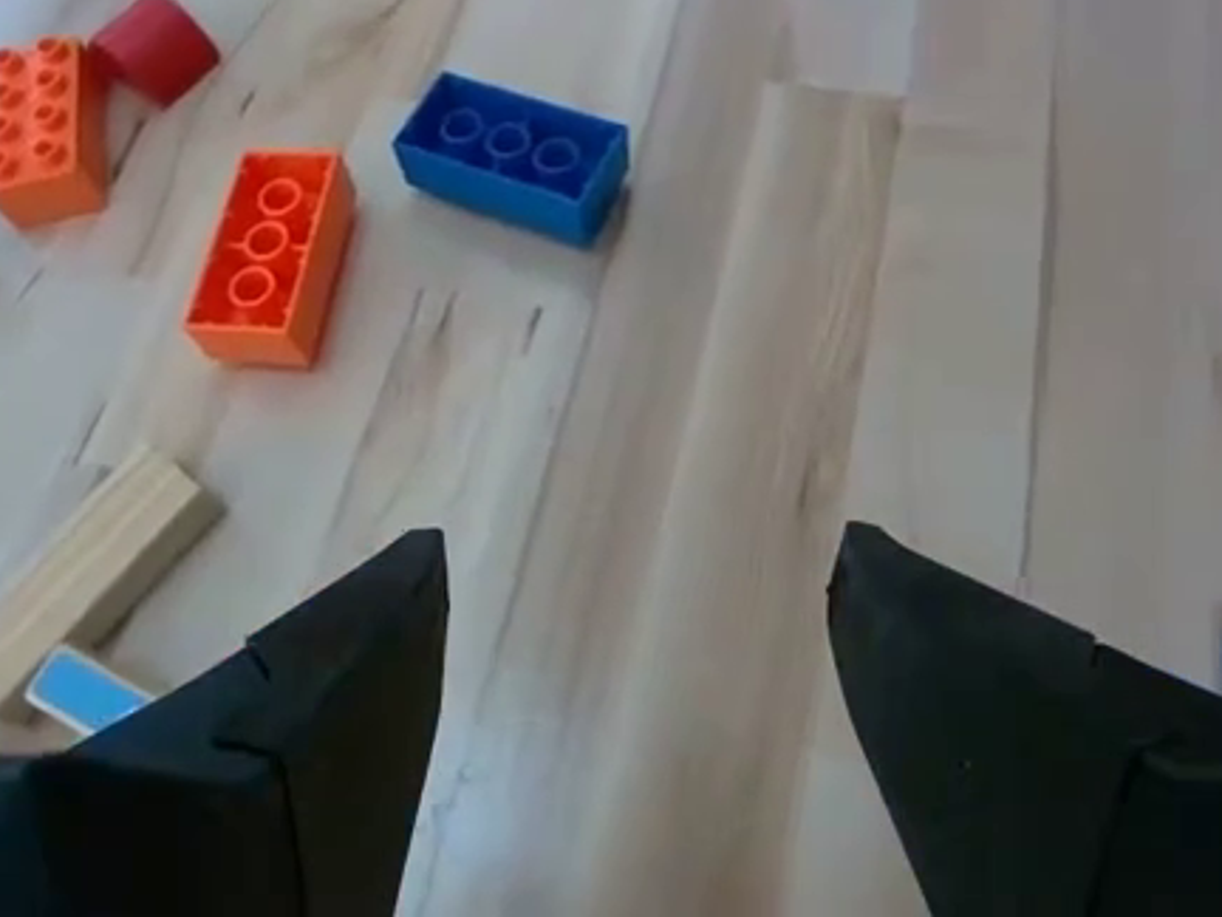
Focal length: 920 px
Which is the more faraway one, the red block seen at (154, 49) or the orange block seen at (253, 324)? Answer in a sentence.

Between the red block seen at (154, 49) and the orange block seen at (253, 324), the more distant from the lens is the red block.

Estimate the orange block seen at (253, 324)'s real width, not how big it looks in the image. Answer in a sentence.

Side to side, the width of the orange block seen at (253, 324) is about 1.5 inches.

